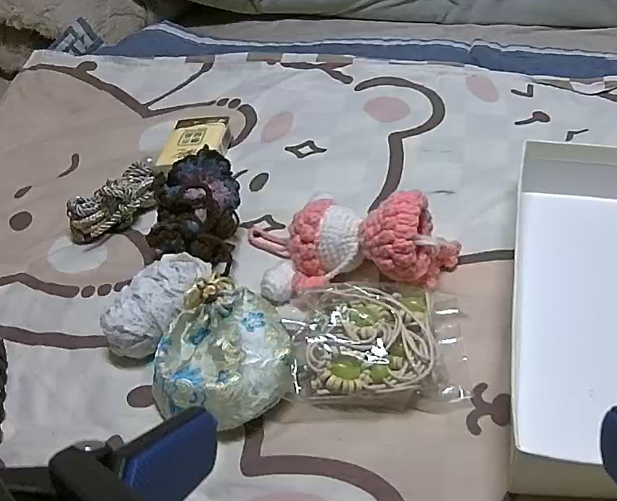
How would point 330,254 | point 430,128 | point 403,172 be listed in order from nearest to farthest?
1. point 330,254
2. point 403,172
3. point 430,128

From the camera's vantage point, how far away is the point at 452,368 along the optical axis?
34.4cm

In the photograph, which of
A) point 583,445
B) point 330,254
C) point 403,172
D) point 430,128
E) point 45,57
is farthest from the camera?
point 45,57

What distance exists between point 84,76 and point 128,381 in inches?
16.93

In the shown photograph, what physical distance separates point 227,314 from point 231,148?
235 millimetres

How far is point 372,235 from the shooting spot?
1.219ft

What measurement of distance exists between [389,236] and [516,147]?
20.9cm

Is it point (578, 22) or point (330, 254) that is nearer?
point (330, 254)

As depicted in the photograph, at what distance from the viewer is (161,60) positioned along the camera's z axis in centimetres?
65.3

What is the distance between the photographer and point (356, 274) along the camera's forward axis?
0.409m

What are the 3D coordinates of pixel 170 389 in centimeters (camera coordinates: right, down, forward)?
(-8.1, 7.8, 32.8)

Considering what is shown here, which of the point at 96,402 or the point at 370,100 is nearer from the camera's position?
the point at 96,402

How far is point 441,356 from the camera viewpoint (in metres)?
0.354

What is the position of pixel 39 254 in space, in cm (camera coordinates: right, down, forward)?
(-23.3, 0.2, 47.5)

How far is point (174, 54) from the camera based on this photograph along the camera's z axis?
2.246 ft

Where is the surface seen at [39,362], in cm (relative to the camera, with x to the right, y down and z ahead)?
(-19.5, 7.7, 38.9)

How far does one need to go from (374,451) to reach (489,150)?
299 mm

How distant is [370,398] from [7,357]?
0.270 metres

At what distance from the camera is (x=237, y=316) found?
0.351 meters

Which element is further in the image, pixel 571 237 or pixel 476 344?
pixel 571 237

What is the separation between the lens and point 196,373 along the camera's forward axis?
33.0 cm

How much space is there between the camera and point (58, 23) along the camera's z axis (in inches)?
28.72

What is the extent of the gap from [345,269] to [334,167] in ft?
0.432
